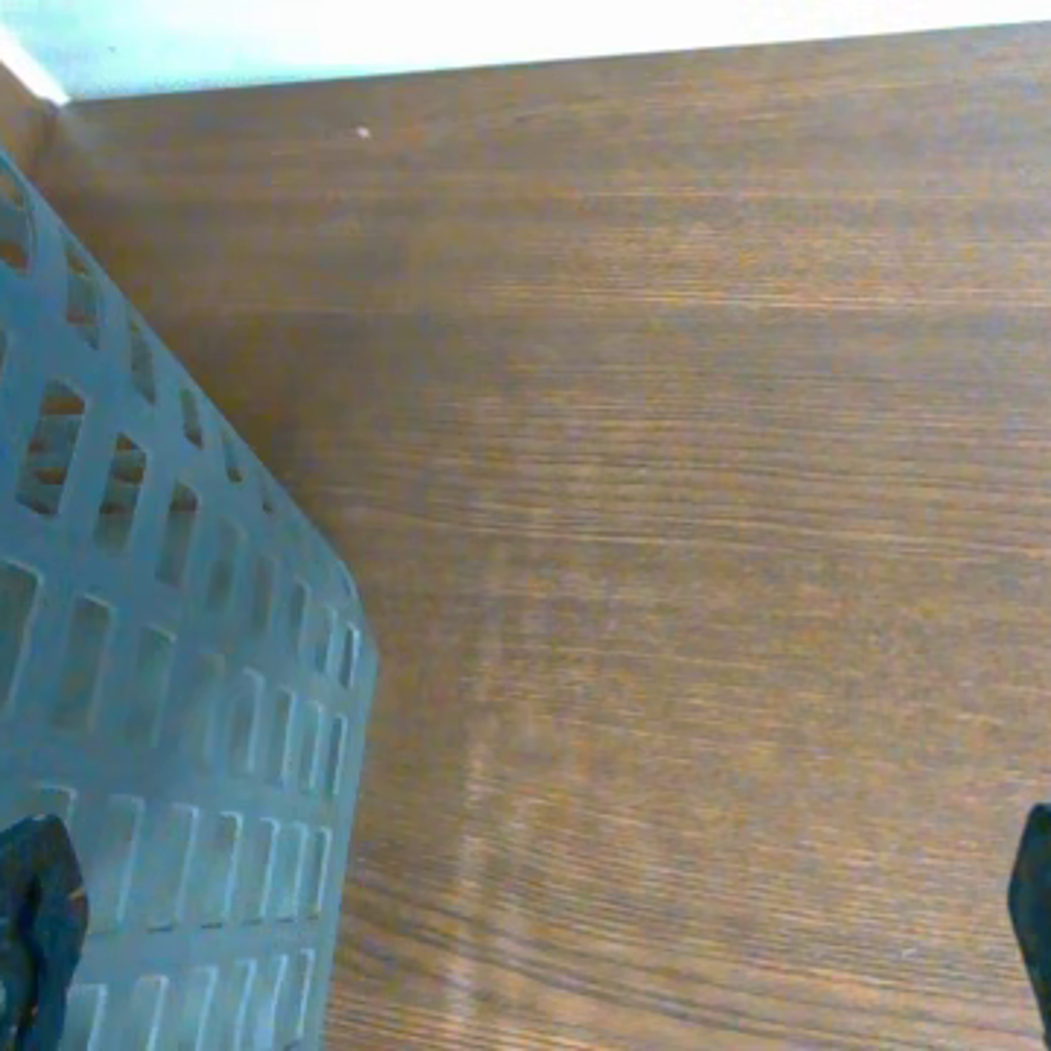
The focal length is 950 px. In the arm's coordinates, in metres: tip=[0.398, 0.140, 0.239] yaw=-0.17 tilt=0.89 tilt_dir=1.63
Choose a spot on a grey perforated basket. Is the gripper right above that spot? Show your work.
Grey perforated basket: pixel (16, 617)
Going straight down, the gripper lands at: (743, 912)
Gap right in the image ≈ -0.105 m
Gap up in the image ≈ 0.042 m
Image right, in the arm's axes = (cos(yaw), sin(yaw)) = (cos(-0.17), sin(-0.17)) = (0.986, -0.169)
Image up, in the arm's axes = (-sin(yaw), cos(yaw)) = (0.169, 0.986)
Move = gap right * image right + gap up * image up = -0.105 * (0.986, -0.169) + 0.042 * (0.169, 0.986) = (-0.096, 0.059) m
Target = tip + move = (0.398, 0.140) + (-0.096, 0.059) = (0.302, 0.199) m
Length of the move = sqrt((-0.096)^2 + 0.059^2) = 0.113 m
Lined up (within 0.02 m)? 0.113 >= 0.02, so no
